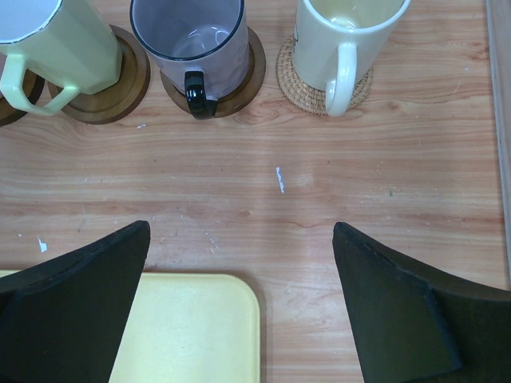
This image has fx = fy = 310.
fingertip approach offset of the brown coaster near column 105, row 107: 19.2 centimeters
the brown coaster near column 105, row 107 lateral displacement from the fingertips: Left: 14.7 centimeters
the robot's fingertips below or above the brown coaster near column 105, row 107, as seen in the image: Below
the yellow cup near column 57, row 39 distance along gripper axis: 15.0 centimeters
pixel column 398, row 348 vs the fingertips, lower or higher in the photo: Lower
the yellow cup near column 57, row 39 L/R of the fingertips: Left
